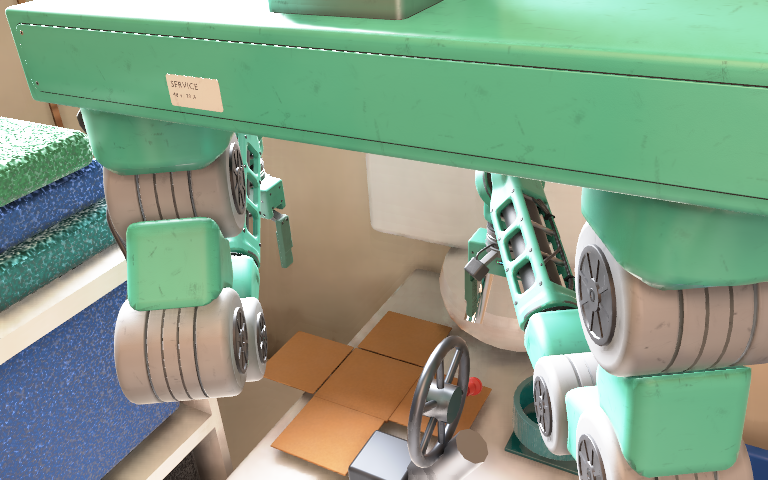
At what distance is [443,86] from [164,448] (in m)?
0.94

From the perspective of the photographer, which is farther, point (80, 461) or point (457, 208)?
point (457, 208)

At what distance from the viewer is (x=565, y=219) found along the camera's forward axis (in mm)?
1335

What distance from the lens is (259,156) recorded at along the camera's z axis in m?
1.03

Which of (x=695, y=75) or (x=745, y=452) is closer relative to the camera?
(x=695, y=75)

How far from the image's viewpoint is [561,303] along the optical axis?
0.81 m

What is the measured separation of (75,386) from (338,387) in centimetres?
50.3

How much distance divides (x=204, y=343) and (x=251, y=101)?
24.4cm

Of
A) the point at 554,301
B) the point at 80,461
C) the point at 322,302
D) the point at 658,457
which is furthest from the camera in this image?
the point at 322,302

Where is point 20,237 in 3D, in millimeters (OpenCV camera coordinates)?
(-461, -3, 887)

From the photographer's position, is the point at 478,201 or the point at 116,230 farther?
the point at 478,201

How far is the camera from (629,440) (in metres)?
0.50

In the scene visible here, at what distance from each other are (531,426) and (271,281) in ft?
3.48

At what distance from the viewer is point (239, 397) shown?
180.1 cm

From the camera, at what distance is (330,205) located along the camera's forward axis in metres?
1.77

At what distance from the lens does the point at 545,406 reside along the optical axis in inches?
27.70

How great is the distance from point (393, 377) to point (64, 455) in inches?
23.52

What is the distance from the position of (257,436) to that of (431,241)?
640 mm

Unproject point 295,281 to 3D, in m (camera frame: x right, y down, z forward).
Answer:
(-0.249, 0.117, 1.969)

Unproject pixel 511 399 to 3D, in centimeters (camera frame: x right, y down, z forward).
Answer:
(23.9, 29.9, 131.0)

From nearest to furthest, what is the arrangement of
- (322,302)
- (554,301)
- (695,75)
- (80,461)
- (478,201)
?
(695,75)
(554,301)
(80,461)
(478,201)
(322,302)

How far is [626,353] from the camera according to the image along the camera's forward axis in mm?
453

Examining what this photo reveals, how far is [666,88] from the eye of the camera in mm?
350
